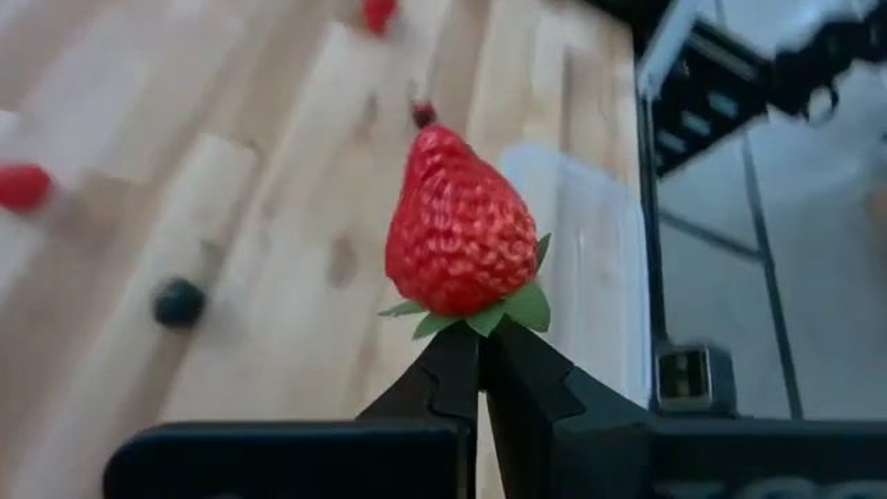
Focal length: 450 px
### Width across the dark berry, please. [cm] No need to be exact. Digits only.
2

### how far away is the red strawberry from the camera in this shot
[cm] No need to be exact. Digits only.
9

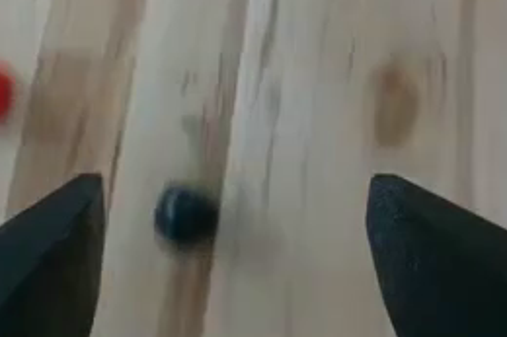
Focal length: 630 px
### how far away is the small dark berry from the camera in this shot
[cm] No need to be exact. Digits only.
24

